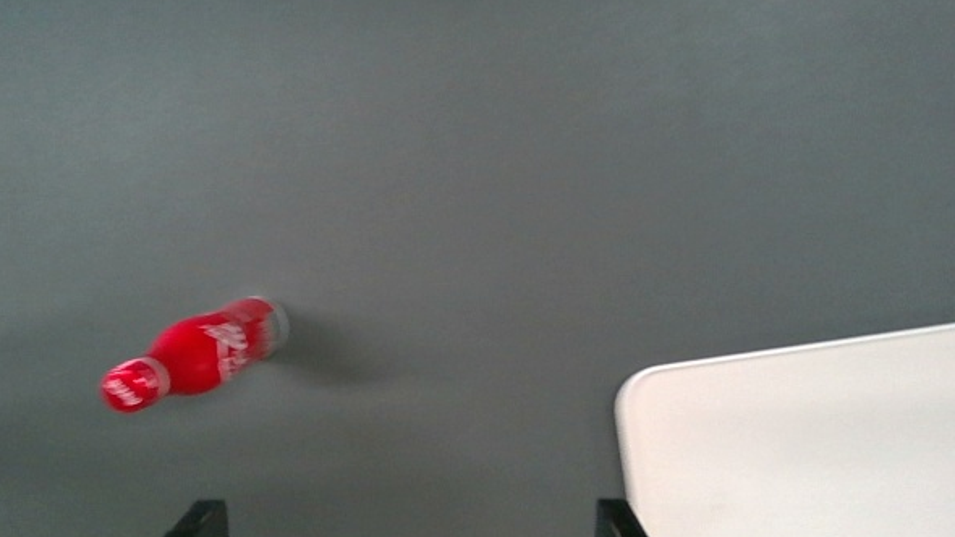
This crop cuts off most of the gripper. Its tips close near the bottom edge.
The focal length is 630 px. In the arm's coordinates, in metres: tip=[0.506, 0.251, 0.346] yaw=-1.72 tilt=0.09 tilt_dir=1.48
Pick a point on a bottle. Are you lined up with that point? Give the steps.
Bottle: at (198, 353)
Going straight down, the gripper lands at: (475, 303)
Offset right in the image: about -0.173 m
Offset up in the image: about -0.013 m
Image right, in the arm's axes = (cos(yaw), sin(yaw)) = (cos(-1.72), sin(-1.72)) = (-0.149, -0.989)
Image up, in the arm's axes = (-sin(yaw), cos(yaw)) = (0.989, -0.149)
Move = offset right * image right + offset up * image up = -0.173 * (-0.149, -0.989) + (-0.013) * (0.989, -0.149) = (0.013, 0.173) m
Goal = tip + move = (0.506, 0.251) + (0.013, 0.173) = (0.519, 0.424) m
Length of the move = sqrt(0.013^2 + 0.173^2) = 0.173 m
Lined up (within 0.02 m)? 0.173 >= 0.02, so no
